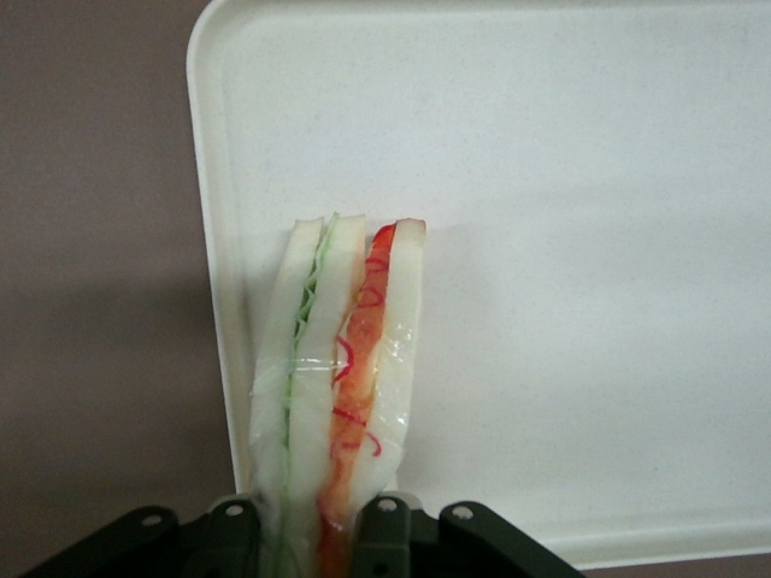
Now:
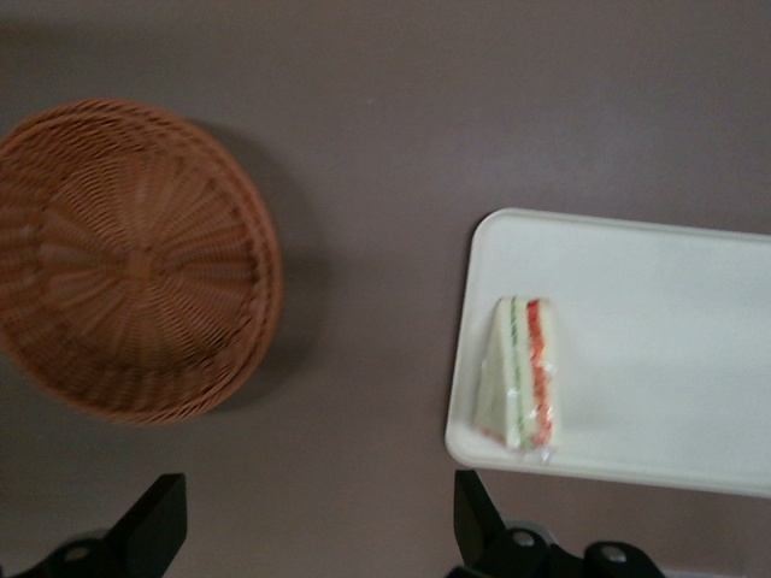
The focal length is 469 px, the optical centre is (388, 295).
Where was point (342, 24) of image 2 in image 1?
out of view
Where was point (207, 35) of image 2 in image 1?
out of view
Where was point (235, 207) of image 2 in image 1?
out of view
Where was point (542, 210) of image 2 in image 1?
out of view
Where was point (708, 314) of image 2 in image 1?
[749, 184]
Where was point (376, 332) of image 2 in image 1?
[40, 345]
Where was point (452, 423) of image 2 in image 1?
hidden
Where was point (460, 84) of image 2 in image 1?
out of view
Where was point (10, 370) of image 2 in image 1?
out of view
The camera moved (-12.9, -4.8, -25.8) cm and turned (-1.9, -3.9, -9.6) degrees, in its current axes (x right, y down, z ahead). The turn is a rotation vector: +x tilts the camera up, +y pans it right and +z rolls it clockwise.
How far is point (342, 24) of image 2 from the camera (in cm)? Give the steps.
Same point in image 1: out of view, so can't triangulate
Depth ≈ 42.2 cm
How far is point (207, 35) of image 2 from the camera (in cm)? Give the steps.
Same point in image 1: out of view, so can't triangulate
Depth ≈ 42.8 cm
